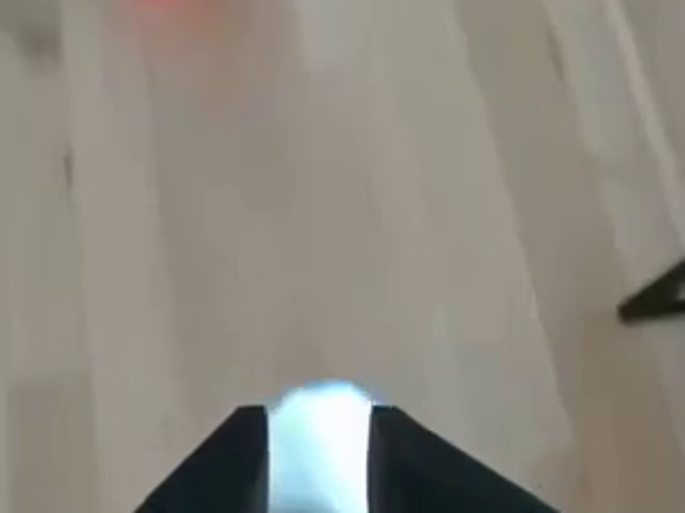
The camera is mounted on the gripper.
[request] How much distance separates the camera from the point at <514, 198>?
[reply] 423 millimetres
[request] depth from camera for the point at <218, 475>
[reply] 76 millimetres
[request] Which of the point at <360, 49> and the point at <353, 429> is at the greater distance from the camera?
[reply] the point at <360, 49>
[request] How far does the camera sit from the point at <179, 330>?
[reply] 384 millimetres
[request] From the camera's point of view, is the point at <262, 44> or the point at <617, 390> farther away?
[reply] the point at <262, 44>
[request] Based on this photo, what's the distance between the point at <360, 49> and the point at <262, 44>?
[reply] 58 millimetres
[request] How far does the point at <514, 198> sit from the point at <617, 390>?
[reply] 114 millimetres
